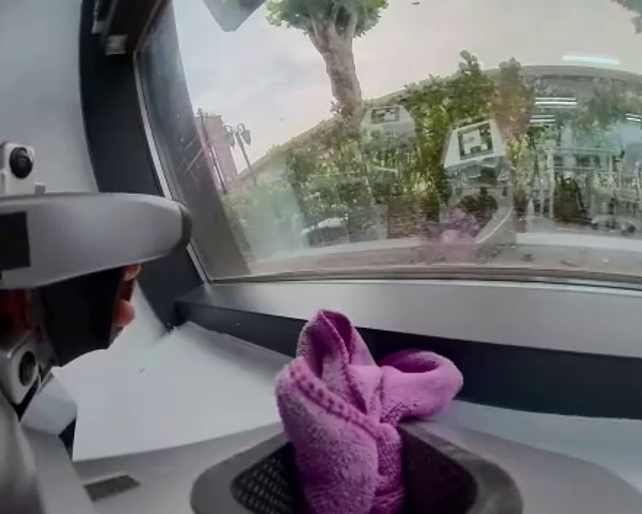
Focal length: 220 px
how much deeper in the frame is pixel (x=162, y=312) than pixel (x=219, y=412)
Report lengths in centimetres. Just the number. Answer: 23.2
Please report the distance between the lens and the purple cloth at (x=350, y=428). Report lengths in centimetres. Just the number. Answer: 6.0
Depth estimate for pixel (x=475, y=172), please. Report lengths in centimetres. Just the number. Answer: 13.7
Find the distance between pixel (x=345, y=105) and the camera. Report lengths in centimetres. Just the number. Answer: 18.9
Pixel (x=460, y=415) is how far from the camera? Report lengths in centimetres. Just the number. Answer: 8.8
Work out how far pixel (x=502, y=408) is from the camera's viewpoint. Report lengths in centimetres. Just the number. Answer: 7.7
